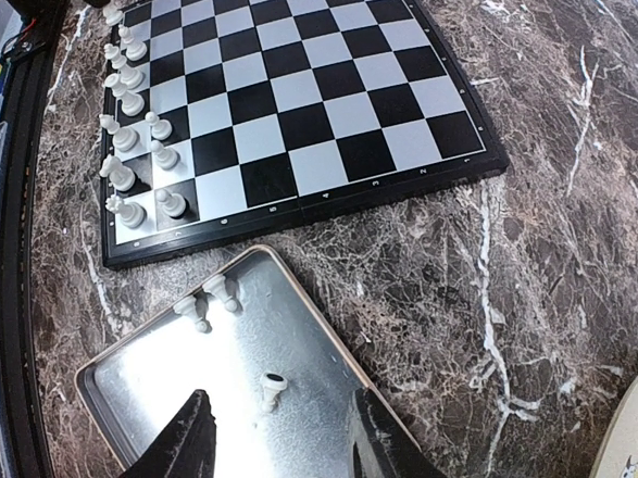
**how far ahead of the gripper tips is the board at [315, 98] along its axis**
Close to 198 millimeters.

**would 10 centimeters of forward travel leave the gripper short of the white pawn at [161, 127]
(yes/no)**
yes

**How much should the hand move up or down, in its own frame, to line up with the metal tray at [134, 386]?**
Move 110 millimeters down.

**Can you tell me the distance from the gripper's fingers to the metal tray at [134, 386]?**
Something like 173 millimeters.

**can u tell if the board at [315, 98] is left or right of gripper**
Right, that's it.

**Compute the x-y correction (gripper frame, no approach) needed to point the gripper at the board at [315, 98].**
It's 23 millimeters right and 55 millimeters up.

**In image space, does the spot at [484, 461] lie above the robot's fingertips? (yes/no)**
No.

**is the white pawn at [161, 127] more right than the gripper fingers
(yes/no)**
no

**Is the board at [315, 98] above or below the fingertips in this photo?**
The board at [315, 98] appears above the fingertips in the photo.

